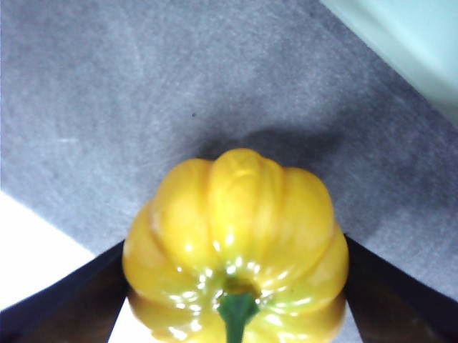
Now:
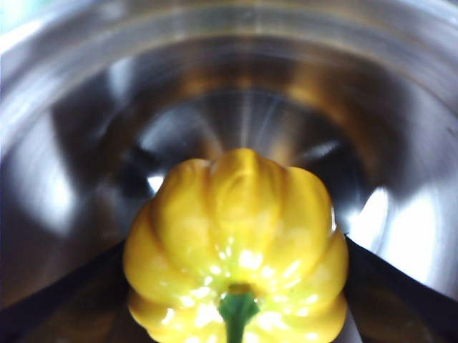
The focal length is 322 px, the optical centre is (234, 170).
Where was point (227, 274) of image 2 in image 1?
moved
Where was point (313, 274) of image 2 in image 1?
moved
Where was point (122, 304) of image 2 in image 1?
on the gripper
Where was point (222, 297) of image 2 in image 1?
moved
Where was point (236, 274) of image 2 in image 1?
moved
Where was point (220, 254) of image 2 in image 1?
moved
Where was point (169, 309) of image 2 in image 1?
moved
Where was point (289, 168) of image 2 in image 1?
moved
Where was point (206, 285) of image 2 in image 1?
moved
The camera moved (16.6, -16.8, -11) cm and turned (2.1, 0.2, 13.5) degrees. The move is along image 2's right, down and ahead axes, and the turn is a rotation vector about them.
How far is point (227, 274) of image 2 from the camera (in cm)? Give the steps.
Same point in image 1: it moved, so can't triangulate
Depth ≈ 9.2 cm
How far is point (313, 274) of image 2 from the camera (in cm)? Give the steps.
Same point in image 1: it moved, so can't triangulate
Depth ≈ 9.4 cm
